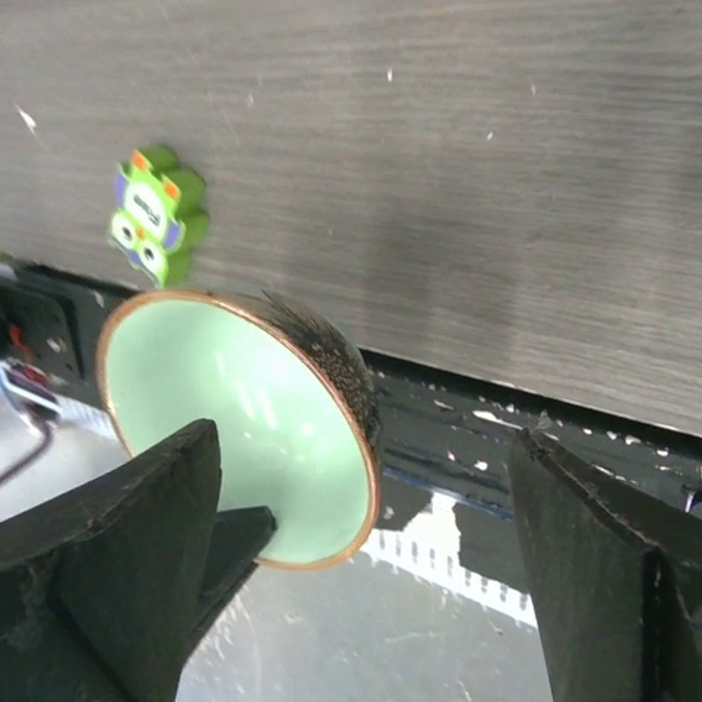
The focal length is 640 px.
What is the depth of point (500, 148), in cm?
24.3
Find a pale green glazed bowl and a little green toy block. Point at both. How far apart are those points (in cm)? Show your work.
Pale green glazed bowl: at (208, 357), depth ≈ 24.1 cm
Little green toy block: at (157, 230), depth ≈ 34.2 cm
Difference across the image ≈ 8.8 cm
Depth difference = 34.2 - 24.1 = 10.1 cm
Distance = √(difference across the image² + depth difference²) = √(8.8² + 10.1²) = 13.4 cm
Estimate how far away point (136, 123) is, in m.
0.344
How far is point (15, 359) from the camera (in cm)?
51.0
